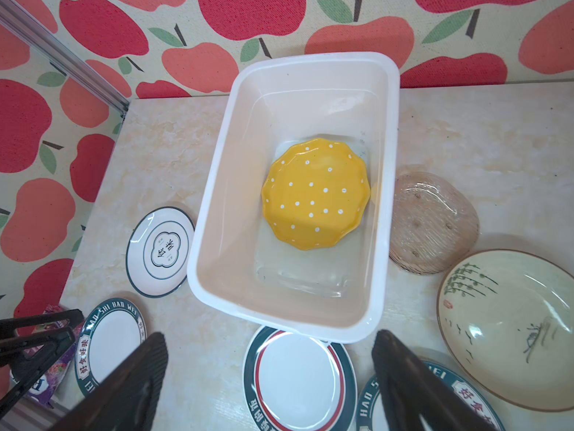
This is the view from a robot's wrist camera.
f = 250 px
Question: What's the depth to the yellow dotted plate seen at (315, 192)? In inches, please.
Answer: About 17.8 inches.

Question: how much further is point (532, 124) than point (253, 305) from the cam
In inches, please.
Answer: About 4.9 inches.

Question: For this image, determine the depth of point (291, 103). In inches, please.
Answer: About 16.5 inches.

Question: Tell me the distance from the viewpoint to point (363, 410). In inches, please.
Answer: About 15.0 inches.

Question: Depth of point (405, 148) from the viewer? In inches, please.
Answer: About 18.3 inches.

